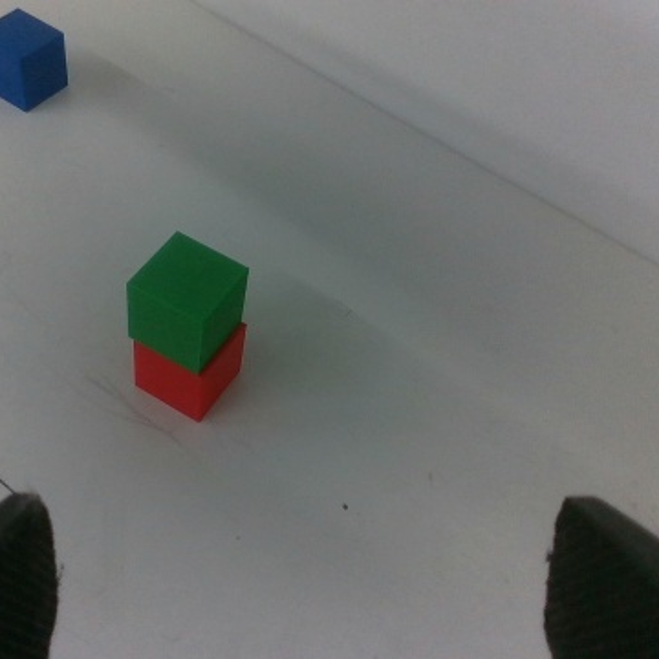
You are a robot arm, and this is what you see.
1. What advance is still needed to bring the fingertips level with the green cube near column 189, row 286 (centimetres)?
About 33 centimetres.
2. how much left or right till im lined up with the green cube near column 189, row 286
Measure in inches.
2 inches to the left.
